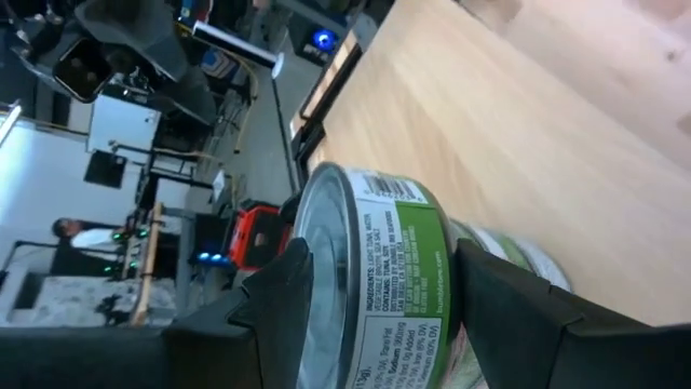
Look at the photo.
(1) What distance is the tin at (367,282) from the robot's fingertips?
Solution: It's 2.1 centimeters.
